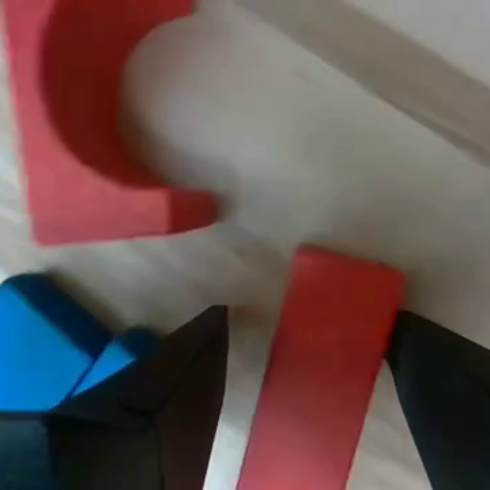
Q1. If the photo is flipped horizontally, on which side of the blue block seen at (14, 368) would the red block seen at (343, 298) appear: right or left?
A1. left

Q2. Of the blue block seen at (14, 368) or the red block seen at (343, 298), which one would someone be wrong to call the one on the right in this photo?
A2. the blue block

